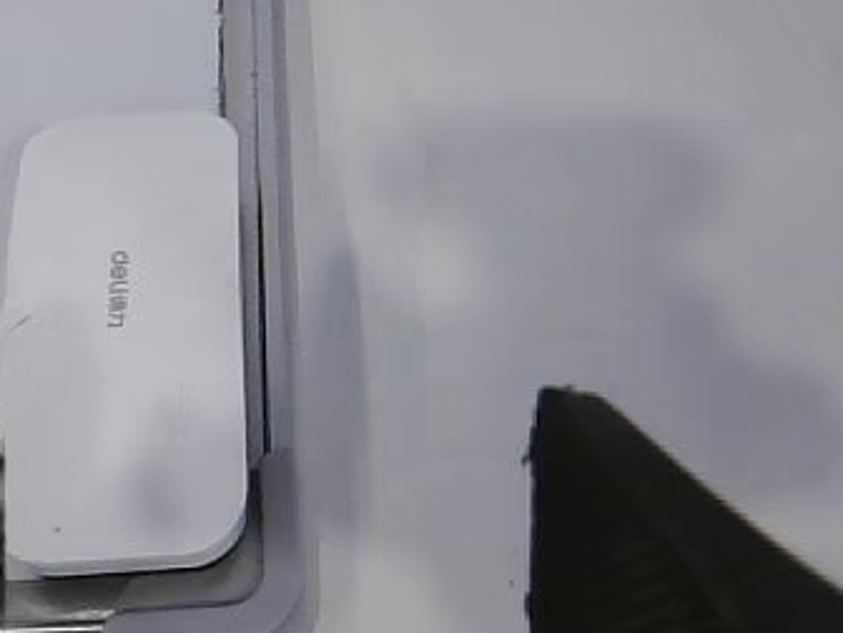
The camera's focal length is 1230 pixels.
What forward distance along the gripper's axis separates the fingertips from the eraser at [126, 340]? 166mm
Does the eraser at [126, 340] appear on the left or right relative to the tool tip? Left
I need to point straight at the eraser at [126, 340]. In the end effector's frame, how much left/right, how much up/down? Left 30mm and down 82mm
